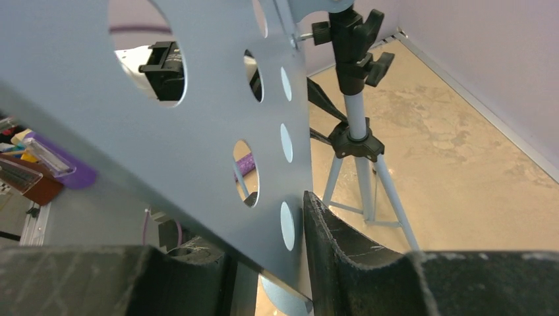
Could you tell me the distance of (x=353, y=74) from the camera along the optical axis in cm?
27.9

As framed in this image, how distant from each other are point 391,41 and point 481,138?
42.0cm

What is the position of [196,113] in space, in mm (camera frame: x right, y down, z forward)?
(-23, -12, 74)

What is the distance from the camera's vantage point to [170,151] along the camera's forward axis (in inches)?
2.37

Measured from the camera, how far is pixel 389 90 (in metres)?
0.771

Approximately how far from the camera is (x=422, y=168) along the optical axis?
2.055 feet

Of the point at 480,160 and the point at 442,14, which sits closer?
the point at 480,160

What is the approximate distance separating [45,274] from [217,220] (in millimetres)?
40

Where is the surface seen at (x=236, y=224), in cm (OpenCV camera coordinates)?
(-1.3, 1.7, 8.0)

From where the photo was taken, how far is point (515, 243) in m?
0.502

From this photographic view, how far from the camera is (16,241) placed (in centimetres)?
84.9

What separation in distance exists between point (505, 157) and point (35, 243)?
1.240 metres

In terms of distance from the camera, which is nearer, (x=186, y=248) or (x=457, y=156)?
(x=186, y=248)

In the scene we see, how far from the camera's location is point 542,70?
512 millimetres

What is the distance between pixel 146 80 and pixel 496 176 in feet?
2.157

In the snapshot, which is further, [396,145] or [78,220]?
[78,220]

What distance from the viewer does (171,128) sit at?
0.062 metres

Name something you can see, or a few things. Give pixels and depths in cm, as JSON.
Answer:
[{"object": "black clamp knobs", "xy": [356, 39], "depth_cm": 25.1}]
